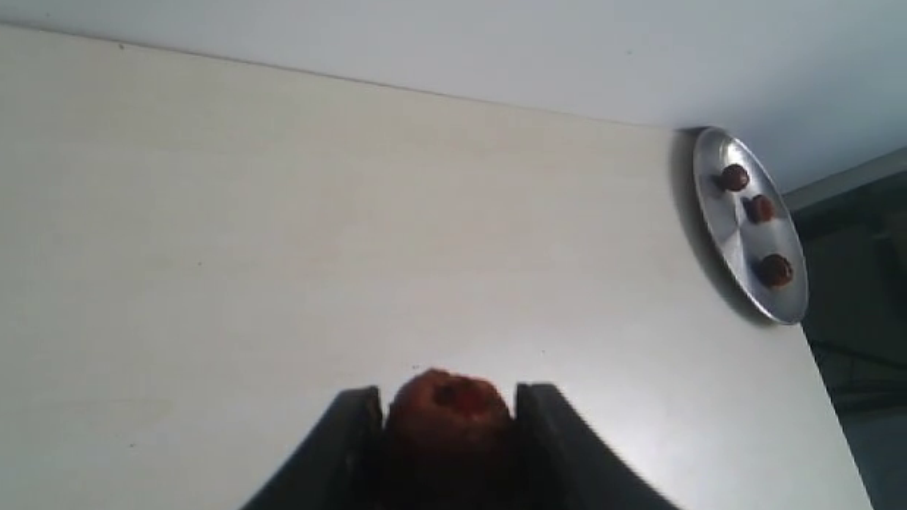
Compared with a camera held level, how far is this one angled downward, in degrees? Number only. 40
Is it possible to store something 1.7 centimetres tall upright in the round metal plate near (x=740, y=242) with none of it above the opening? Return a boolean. False
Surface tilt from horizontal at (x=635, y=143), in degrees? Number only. 0
